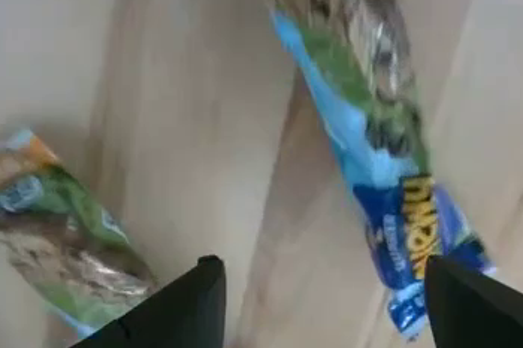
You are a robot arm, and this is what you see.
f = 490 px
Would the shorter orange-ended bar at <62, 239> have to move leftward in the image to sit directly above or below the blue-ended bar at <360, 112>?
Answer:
No.
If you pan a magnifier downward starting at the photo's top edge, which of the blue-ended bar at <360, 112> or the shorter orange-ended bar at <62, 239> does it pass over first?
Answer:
The blue-ended bar.
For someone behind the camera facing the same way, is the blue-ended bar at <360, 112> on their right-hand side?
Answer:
Yes.
